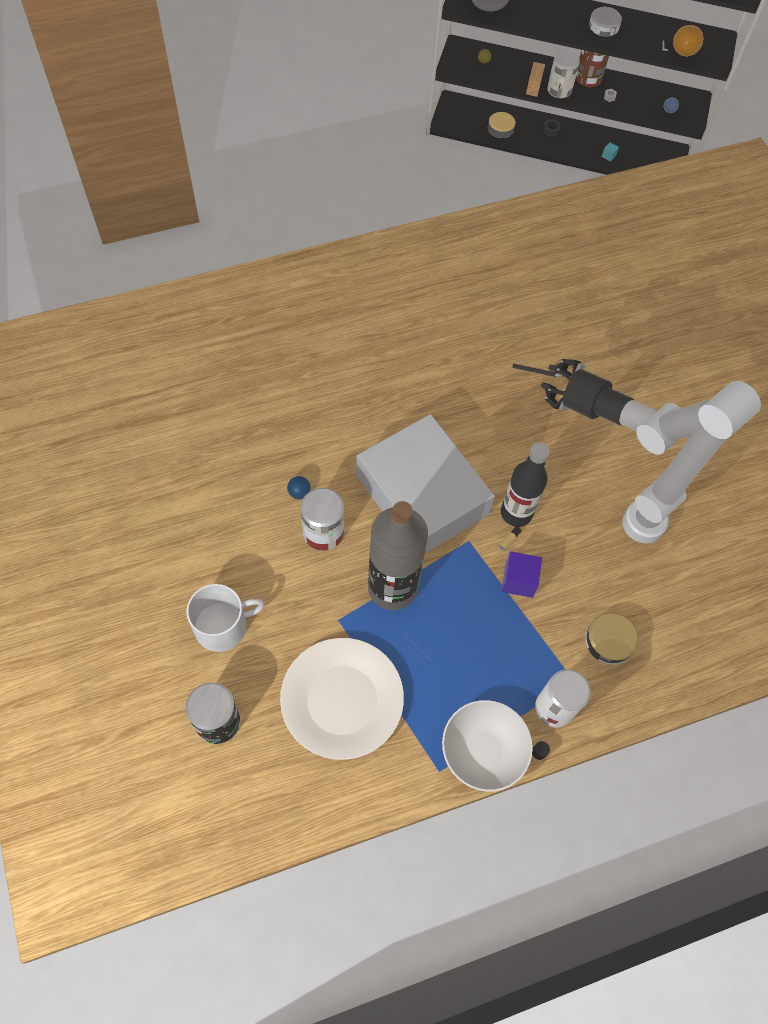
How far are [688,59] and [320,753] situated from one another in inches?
86.13

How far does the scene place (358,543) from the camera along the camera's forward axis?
67.30 inches

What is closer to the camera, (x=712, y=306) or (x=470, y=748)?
(x=470, y=748)

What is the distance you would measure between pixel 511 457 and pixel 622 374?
0.988 ft

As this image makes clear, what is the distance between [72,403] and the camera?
71.34 inches

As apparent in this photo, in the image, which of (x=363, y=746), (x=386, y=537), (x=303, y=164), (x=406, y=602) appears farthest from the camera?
(x=303, y=164)

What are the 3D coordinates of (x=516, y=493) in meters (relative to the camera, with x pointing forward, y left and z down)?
(1.633, -0.227, -0.032)

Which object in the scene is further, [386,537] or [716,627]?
[716,627]

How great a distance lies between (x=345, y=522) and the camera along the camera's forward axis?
5.664 feet

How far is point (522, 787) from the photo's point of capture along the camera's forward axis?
2.184 meters

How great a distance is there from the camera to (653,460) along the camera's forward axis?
180.6 centimetres

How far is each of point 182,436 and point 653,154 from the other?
2.018 metres

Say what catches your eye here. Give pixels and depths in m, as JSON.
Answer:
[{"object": "bowl", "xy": [487, 745], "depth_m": 1.558}]

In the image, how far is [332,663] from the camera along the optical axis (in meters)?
1.605

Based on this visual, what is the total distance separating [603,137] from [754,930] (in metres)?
2.333

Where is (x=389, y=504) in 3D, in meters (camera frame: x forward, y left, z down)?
(1.675, -0.010, -0.013)

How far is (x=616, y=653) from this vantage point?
1602 millimetres

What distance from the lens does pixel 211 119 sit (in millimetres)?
3045
